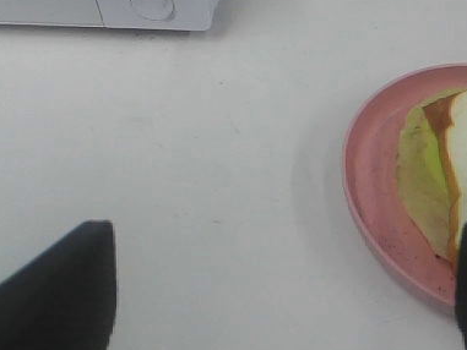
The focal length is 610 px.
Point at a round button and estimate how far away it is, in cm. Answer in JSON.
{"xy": [151, 3], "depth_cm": 50.9}
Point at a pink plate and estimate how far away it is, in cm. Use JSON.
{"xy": [389, 229], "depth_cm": 41.5}
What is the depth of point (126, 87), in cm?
51.0
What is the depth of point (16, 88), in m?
0.51
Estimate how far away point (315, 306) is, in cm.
38.7
